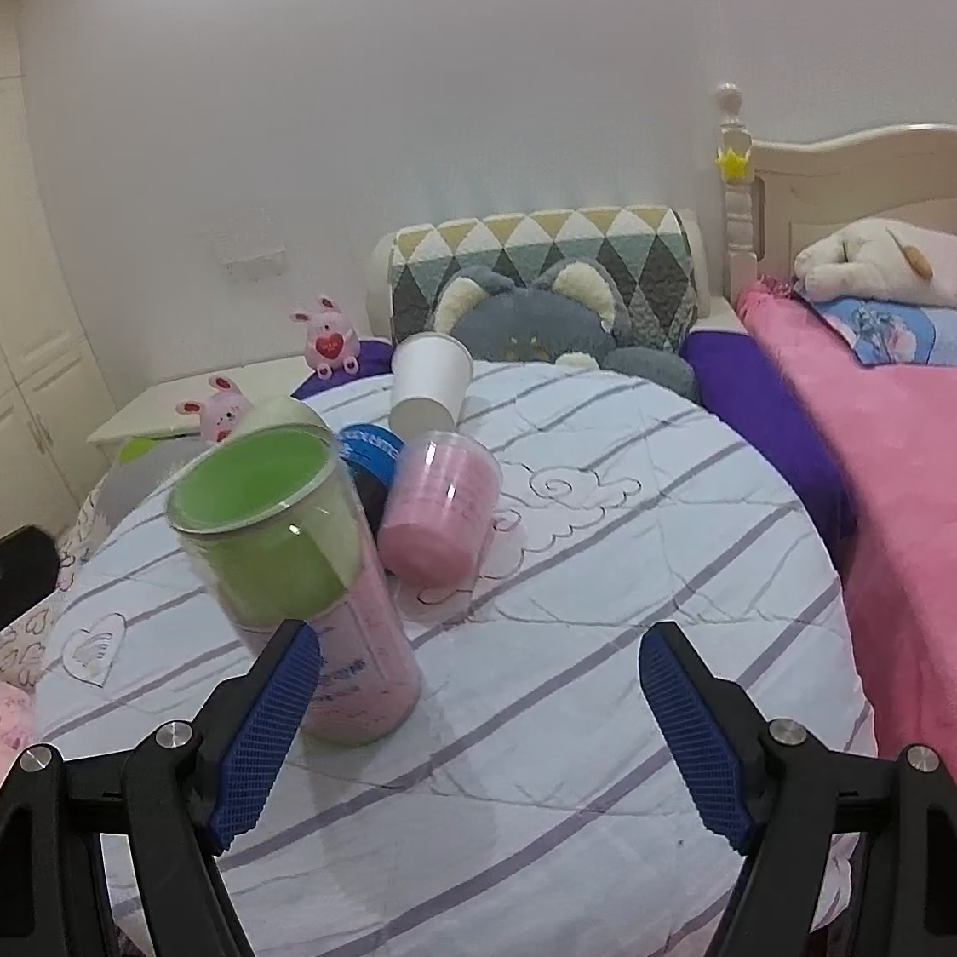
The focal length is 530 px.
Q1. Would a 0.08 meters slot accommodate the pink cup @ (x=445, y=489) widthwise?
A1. Yes

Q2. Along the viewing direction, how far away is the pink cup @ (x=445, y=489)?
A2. 27.7 centimeters

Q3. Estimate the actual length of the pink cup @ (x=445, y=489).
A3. 8.8 centimeters

